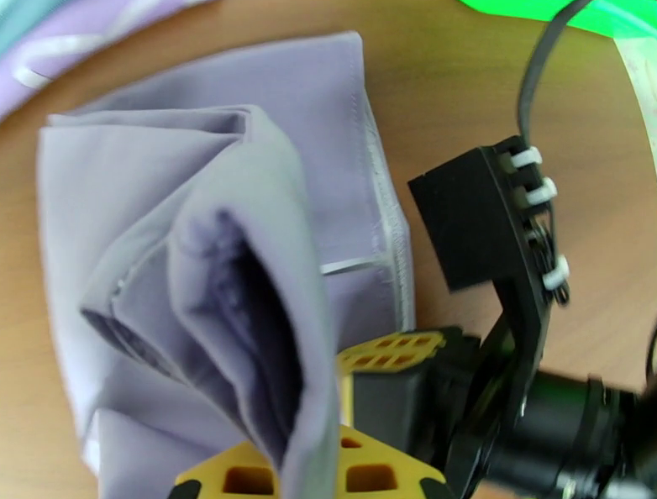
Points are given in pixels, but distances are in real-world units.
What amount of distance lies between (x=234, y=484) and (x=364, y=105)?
0.617 feet

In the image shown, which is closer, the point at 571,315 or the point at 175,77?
the point at 175,77

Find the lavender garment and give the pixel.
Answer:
[203, 203]

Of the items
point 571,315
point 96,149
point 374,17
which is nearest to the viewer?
point 96,149

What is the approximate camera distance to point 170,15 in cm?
16.4

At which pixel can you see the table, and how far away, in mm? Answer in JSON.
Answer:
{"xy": [465, 95], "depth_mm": 201}

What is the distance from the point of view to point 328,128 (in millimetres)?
185

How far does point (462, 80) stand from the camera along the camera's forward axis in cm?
20.1

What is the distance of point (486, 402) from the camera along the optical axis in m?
0.11

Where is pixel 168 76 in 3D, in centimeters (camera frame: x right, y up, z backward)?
(-9.0, 9.9, -16.7)

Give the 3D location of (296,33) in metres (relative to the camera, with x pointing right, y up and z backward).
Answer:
(-0.017, 0.129, -0.180)

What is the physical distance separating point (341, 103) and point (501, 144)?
0.360 feet

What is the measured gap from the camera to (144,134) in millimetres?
161

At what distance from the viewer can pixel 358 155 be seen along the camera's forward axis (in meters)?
0.19

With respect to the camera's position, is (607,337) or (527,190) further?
(607,337)

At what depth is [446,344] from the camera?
15.0 centimetres

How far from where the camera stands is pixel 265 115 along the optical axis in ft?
0.58

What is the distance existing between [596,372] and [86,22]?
18.90 inches

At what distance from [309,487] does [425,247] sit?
0.538 ft
